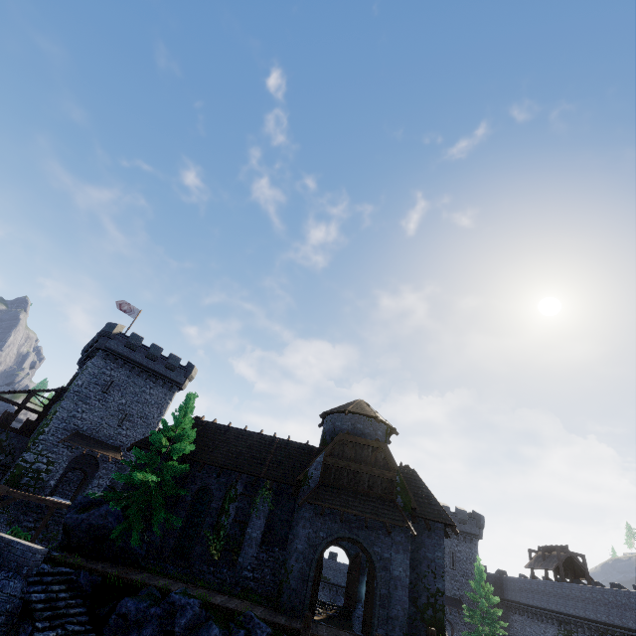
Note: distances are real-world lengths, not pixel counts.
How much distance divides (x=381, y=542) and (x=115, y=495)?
49.1 ft

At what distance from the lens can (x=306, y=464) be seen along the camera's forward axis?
74.0ft

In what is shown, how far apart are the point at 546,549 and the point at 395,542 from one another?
37192 millimetres

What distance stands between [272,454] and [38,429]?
82.4 feet

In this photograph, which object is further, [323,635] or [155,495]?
[155,495]

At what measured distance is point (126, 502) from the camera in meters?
17.0

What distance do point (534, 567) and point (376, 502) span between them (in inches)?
1476

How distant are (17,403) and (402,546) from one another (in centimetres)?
3792

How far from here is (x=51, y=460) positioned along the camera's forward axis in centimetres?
3000

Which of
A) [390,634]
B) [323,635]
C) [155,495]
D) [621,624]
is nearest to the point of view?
[323,635]

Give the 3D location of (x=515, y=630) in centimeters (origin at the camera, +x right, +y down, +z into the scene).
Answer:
(2557, 4051, 4122)

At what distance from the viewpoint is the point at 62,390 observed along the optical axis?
34.7m

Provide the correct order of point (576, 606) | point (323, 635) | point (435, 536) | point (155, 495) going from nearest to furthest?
point (323, 635), point (155, 495), point (435, 536), point (576, 606)

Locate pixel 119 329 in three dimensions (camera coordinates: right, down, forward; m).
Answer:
(-23.01, 1.33, 36.91)

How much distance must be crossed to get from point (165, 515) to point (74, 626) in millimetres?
7028

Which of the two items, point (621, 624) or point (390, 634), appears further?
point (621, 624)

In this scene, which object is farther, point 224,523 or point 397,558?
point 224,523

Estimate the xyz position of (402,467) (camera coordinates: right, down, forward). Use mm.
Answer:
(6271, 11038, 23469)

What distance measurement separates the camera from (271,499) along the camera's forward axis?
68.1ft

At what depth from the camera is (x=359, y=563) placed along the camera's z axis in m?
24.6

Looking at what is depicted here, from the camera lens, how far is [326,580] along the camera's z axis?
4572 centimetres

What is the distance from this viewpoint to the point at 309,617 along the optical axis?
43.5 ft

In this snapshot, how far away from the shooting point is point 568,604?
33062mm
